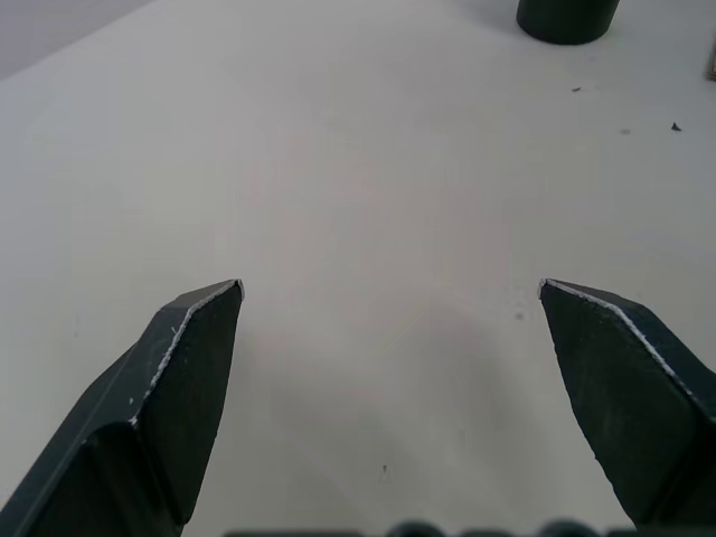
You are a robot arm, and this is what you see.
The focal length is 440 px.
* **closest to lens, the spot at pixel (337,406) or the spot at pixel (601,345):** spot at pixel (601,345)
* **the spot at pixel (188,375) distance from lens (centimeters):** 6.9
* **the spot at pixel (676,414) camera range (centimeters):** 6.1
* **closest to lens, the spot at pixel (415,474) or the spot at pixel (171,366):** spot at pixel (171,366)
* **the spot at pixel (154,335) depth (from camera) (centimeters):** 6.8
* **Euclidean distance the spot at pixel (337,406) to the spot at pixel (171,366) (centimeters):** 5.8
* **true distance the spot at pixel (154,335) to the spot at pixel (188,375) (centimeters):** 0.8
